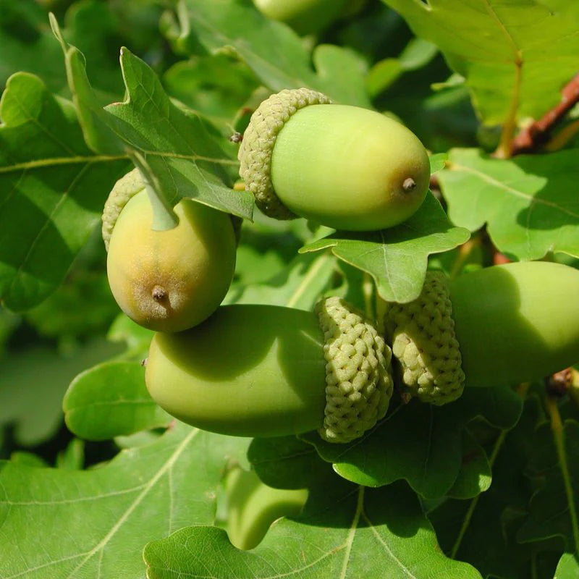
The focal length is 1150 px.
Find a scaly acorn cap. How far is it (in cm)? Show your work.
Pixel: (352, 372)
Endpoints: (346, 302), (357, 437)
Size in pixels = sqrt((357 - 346)**2 + (437 - 302)**2) = 135 px
True size ~ 1.7 cm
Distance from the camera = focal length * true size / size in pixels = 1150 * 1.7 / 135 = 14.5 cm
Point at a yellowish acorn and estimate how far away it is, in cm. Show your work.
Pixel: (168, 263)
Endpoints: (112, 192), (212, 312)
Size in pixels = sqrt((212 - 112)**2 + (312 - 192)**2) = 156 px
True size ~ 1.9 cm
Distance from the camera = focal length * true size / size in pixels = 1150 * 1.9 / 156 = 14.0 cm
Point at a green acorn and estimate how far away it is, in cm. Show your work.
Pixel: (273, 371)
Endpoints: (145, 373), (389, 371)
Size in pixels = sqrt((389 - 145)**2 + (373 - 371)**2) = 244 px
True size ~ 3.0 cm
Distance from the camera = focal length * true size / size in pixels = 1150 * 3.0 / 244 = 14.1 cm
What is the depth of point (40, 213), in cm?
17.0
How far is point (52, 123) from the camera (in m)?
0.168
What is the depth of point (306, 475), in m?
0.167
